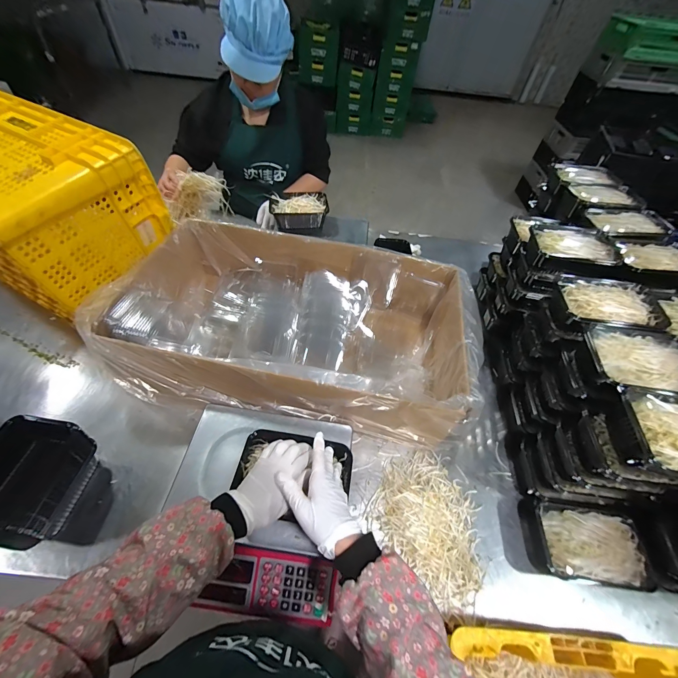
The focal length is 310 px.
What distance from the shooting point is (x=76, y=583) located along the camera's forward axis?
0.312 m

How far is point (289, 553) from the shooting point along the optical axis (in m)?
0.490

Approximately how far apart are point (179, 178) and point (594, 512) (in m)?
1.235

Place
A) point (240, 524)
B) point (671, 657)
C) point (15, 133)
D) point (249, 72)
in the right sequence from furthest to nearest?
point (249, 72) > point (15, 133) > point (671, 657) > point (240, 524)

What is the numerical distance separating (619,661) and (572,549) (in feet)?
0.460

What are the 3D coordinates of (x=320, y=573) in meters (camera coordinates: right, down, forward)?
(-0.029, 0.377, 0.493)

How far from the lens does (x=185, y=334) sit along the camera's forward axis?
0.736 metres

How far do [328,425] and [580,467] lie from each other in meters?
0.445

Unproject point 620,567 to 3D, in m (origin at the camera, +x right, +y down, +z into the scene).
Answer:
(0.495, 0.401, 0.540)

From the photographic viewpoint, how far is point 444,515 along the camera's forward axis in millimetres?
605

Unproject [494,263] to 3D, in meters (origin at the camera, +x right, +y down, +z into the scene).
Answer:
(0.464, -0.227, 0.917)

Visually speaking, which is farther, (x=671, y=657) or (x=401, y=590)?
(x=671, y=657)

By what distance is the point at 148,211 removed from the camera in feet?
2.396

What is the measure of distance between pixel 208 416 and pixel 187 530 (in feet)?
0.803

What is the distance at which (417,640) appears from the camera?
31.9cm

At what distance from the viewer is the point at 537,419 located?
0.644m

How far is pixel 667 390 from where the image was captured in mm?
481

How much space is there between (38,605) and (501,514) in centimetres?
71.3

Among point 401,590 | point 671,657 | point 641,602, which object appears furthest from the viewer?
point 641,602

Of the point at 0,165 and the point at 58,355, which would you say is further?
the point at 58,355

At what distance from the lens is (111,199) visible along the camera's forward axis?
645 millimetres

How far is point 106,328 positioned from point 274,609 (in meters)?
0.574

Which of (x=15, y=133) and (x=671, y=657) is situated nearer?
(x=671, y=657)
